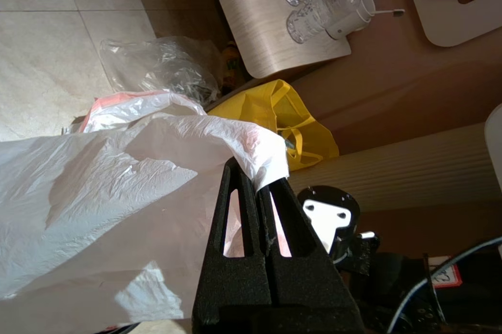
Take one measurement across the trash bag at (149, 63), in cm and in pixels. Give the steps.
Actual size: about 35.9 cm
Endpoints: (101, 56), (222, 76)
Size in pixels = sqrt((222 - 101)^2 + (76 - 56)^2) = 123 px
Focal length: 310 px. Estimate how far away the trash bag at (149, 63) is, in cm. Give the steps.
Depth = focal length * actual size / size in pixels = 310 * 35.9 / 123 = 90.5 cm
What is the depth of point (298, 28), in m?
0.690
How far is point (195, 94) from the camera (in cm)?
92.6
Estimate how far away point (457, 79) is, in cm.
73.3
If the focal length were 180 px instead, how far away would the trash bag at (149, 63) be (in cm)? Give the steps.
Depth = focal length * actual size / size in pixels = 180 * 35.9 / 123 = 52.5 cm
